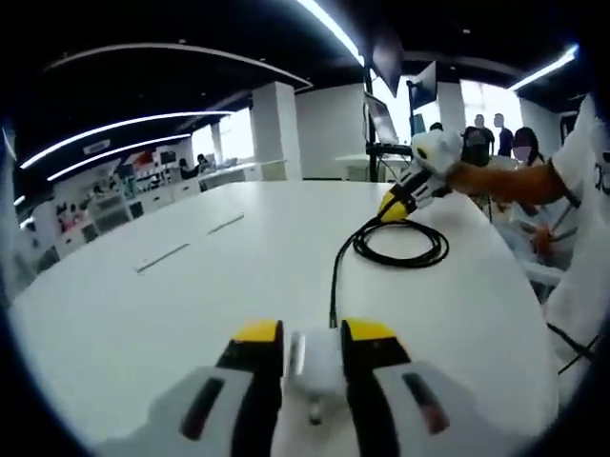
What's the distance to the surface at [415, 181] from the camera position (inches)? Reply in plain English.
Looking through the camera, the surface at [415, 181] is about 12.4 inches away.
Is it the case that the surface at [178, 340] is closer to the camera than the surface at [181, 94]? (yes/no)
yes
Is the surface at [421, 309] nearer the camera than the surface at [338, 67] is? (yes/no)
yes
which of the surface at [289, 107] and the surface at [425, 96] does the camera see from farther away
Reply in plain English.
Comparing how far the surface at [289, 107] and the surface at [425, 96] are from the camera, the farther is the surface at [289, 107].
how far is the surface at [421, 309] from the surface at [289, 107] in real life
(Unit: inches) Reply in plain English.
The distance of the surface at [289, 107] from the surface at [421, 309] is about 198.7 inches.
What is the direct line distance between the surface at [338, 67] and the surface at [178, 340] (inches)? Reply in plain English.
A straight line from the surface at [338, 67] to the surface at [178, 340] would be 192.1 inches long.
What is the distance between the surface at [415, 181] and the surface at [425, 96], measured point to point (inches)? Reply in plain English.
The distance separating the surface at [415, 181] and the surface at [425, 96] is roughly 55.6 inches.
